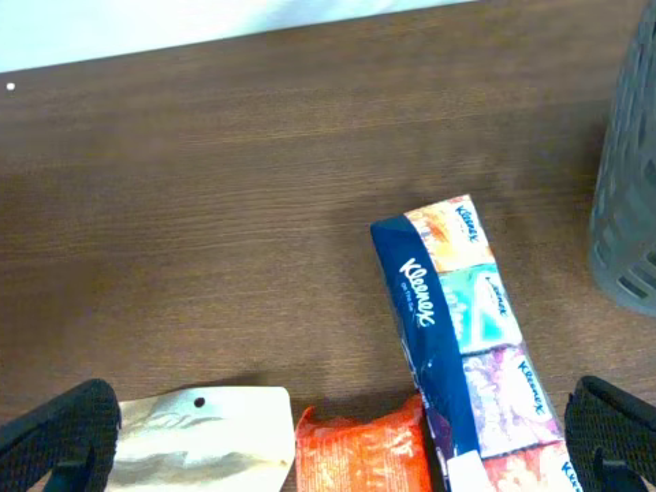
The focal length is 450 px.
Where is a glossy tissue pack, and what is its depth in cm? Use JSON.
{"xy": [492, 418], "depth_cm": 24.3}
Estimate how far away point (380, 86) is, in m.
0.428
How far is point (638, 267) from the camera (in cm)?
24.8
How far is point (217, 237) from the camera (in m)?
0.383
